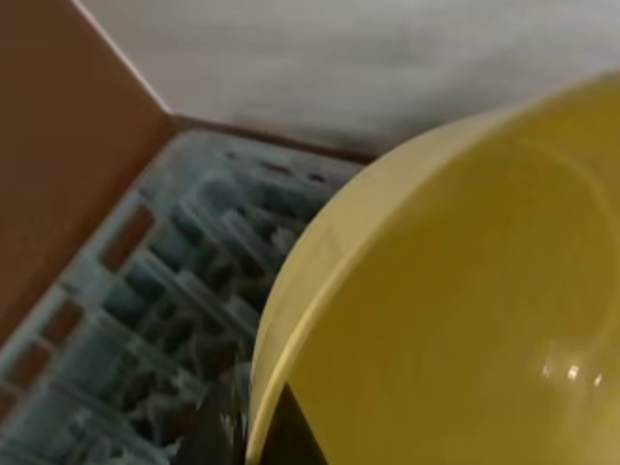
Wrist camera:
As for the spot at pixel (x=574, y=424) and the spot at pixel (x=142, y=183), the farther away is the spot at pixel (x=142, y=183).
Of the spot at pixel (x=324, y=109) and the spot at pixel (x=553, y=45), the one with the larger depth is the spot at pixel (x=324, y=109).
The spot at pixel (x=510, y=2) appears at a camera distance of 32cm.
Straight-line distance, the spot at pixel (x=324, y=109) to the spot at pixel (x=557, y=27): 23cm.
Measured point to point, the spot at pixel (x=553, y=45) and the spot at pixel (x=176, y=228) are 32cm apart.
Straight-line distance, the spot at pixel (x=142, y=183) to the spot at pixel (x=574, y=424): 40cm.
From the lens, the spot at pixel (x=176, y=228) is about 51cm away.
